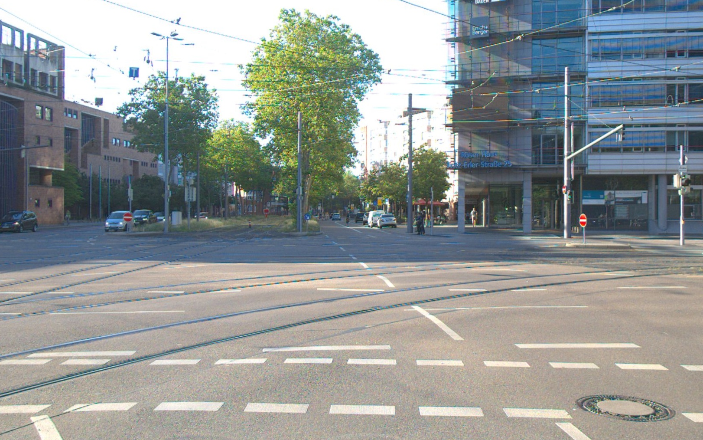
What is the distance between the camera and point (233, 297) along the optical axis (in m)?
13.2

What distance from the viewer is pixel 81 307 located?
1207cm

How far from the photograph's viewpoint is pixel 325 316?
10914 millimetres

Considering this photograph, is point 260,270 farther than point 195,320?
Yes

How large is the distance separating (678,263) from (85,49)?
62.3ft

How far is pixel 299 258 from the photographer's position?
2536cm

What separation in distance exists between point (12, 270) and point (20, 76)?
6314 cm

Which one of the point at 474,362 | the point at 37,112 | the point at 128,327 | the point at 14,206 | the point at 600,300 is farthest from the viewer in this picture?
the point at 37,112

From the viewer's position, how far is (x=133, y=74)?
21.7 meters

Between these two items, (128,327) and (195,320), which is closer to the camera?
(128,327)

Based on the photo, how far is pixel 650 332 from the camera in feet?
30.5

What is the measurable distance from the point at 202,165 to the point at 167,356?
67.6 metres

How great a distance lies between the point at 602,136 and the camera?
5121 cm

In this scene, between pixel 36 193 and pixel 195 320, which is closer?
pixel 195 320

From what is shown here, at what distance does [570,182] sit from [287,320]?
42620mm

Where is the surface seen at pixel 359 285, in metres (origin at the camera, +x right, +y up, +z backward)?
(0.18, -1.35, -15.17)

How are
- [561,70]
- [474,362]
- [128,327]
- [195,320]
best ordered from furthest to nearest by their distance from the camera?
[561,70] → [195,320] → [128,327] → [474,362]

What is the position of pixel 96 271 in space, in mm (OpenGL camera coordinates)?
(-7053, -1358, -19570)

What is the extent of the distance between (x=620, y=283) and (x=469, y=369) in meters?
10.5

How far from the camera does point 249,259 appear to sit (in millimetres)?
25321

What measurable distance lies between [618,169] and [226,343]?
4733 cm

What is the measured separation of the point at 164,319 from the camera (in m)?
10.6

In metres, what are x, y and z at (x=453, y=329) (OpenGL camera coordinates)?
(1.38, -1.42, -9.53)
